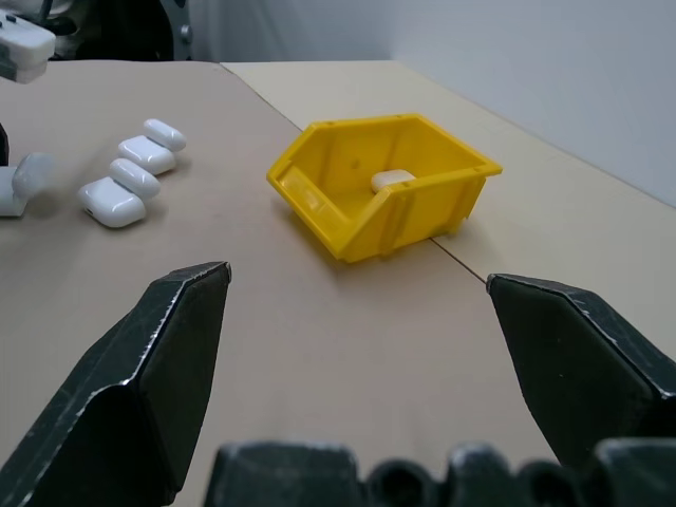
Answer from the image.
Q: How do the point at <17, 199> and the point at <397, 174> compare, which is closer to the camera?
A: The point at <17, 199> is closer.
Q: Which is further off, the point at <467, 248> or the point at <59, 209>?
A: The point at <467, 248> is the more distant one.
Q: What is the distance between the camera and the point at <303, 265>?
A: Its depth is about 315 mm.
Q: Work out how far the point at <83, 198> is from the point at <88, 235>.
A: Estimated: 31 mm.
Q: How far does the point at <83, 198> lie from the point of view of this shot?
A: It's about 309 mm away.
